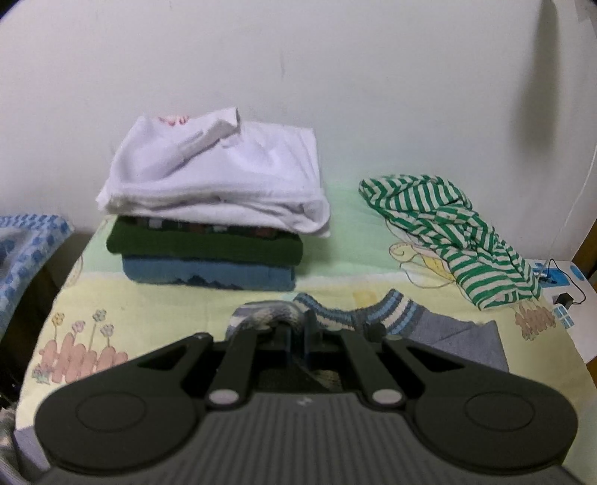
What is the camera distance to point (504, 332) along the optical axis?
0.309m

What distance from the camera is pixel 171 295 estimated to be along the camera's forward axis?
27.9 cm

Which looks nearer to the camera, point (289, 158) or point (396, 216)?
point (289, 158)

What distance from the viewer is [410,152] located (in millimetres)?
494

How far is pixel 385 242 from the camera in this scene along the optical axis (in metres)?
0.430

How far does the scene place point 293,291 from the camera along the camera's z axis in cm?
31.9

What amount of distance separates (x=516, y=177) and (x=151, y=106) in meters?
0.833

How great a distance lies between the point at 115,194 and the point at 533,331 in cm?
55.4

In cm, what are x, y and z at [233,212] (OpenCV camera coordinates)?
(-6.3, -3.1, 22.6)

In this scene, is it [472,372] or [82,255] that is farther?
[82,255]

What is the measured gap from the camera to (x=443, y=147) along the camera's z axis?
1.622ft

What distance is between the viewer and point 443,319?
29.4 cm

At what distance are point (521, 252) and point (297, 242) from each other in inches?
34.37

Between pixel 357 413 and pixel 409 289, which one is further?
pixel 409 289

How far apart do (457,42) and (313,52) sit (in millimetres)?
280

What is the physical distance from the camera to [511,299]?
35.0 cm

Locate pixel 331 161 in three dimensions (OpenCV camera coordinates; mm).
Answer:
(42, -160, 489)

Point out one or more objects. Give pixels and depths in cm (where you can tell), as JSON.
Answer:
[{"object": "crumpled green-striped shirt", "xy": [447, 231], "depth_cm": 41.1}, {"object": "cable", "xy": [584, 293]}, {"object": "blue patterned cloth", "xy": [26, 246]}]
